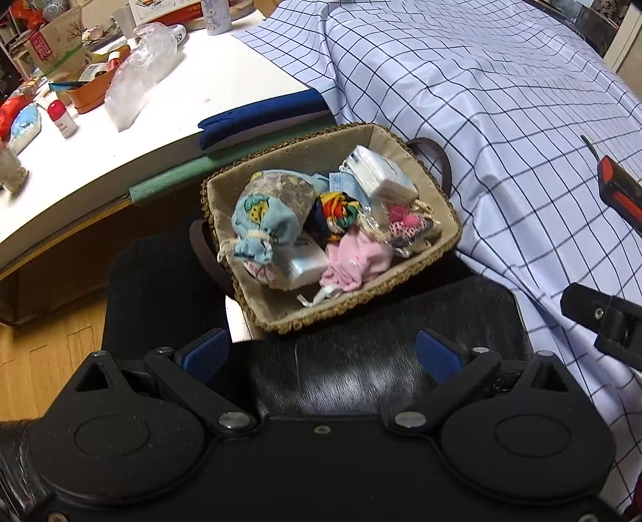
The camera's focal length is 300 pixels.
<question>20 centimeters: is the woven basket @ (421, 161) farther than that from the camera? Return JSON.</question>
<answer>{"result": true}</answer>
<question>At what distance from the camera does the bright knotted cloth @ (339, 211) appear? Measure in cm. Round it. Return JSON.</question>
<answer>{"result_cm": 28}</answer>
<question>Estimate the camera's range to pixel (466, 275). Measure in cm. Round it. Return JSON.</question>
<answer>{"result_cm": 29}</answer>
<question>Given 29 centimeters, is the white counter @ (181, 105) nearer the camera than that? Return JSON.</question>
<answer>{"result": false}</answer>
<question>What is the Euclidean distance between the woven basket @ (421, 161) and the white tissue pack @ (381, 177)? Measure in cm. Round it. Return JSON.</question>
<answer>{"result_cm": 8}</answer>
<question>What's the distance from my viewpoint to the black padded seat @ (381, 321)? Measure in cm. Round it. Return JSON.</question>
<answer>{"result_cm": 24}</answer>
